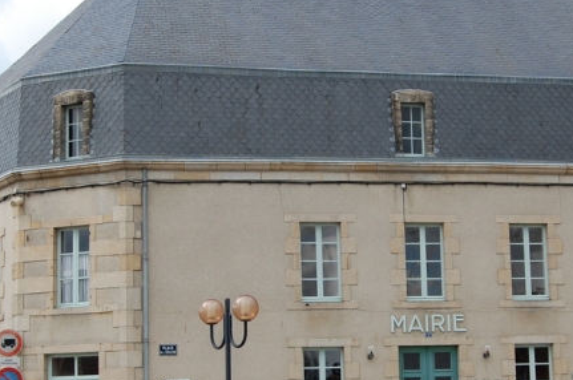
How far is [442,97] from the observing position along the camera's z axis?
26.8 meters

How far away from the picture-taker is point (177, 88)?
25778mm

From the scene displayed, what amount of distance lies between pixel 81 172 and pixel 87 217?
0.84 meters

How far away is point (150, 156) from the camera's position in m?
25.4

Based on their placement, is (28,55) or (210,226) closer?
(210,226)

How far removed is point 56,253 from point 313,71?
5961mm

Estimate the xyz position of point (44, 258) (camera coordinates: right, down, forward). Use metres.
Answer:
(-4.53, 1.29, 25.93)

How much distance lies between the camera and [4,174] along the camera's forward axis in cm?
2635

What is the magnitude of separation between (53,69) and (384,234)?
7.16m

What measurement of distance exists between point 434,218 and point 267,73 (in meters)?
4.23

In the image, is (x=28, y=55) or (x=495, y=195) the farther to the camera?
(x=28, y=55)

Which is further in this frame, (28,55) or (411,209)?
(28,55)

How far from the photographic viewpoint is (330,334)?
25.8m

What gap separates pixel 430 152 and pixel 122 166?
590 centimetres

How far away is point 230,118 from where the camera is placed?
25.9 metres

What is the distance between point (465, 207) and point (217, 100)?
524 centimetres

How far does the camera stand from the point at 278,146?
25976mm

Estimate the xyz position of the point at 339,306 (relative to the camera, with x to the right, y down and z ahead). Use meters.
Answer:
(1.00, 2.20, 25.87)

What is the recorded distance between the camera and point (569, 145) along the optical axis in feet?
88.9

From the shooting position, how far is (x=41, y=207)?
26.2 m

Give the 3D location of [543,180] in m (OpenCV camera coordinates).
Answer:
(5.06, -0.20, 26.90)
